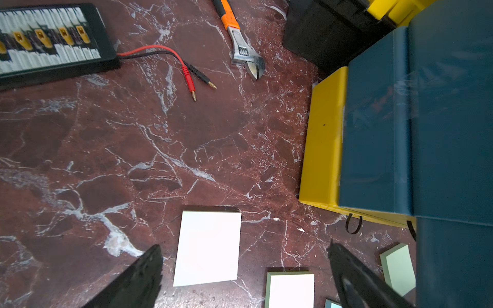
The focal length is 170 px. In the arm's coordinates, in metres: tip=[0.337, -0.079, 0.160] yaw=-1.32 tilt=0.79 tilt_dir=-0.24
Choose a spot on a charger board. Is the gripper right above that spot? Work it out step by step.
Charger board: pixel (48, 40)
Spot straight below the gripper: (199, 217)
Gap right in the picture ≈ -0.166 m
Gap up in the picture ≈ 0.175 m
Picture right, in the arm's axes = (cos(yaw), sin(yaw)) = (cos(-1.32), sin(-1.32)) = (0.248, -0.969)
Picture up, in the arm's axes = (-sin(yaw), cos(yaw)) = (0.969, 0.248)
Move = gap right * picture right + gap up * picture up = -0.166 * (0.248, -0.969) + 0.175 * (0.969, 0.248) = (0.128, 0.204) m
Goal = tip + move = (0.337, -0.079) + (0.128, 0.204) = (0.465, 0.125) m
Length of the move = sqrt(0.128^2 + 0.204^2) = 0.241 m
Lined up (within 0.02 m)? 0.241 >= 0.02, so no
